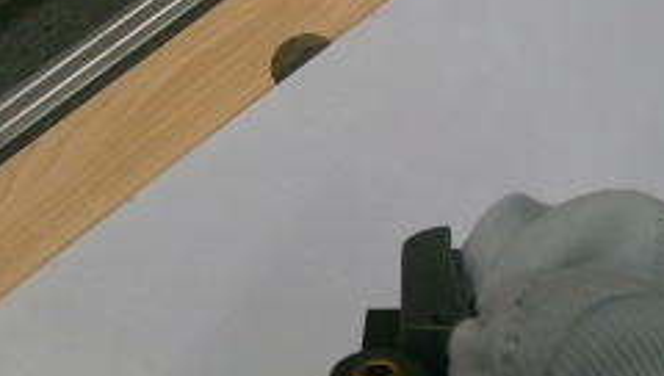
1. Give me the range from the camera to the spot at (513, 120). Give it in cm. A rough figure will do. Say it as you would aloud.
thirty-six centimetres
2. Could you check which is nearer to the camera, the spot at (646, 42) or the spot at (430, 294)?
the spot at (430, 294)
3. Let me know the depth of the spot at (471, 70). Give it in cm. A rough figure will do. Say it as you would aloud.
thirty-eight centimetres
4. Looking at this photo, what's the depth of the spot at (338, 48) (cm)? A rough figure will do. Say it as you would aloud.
forty centimetres
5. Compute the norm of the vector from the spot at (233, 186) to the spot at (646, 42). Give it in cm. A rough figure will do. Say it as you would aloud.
twenty-seven centimetres
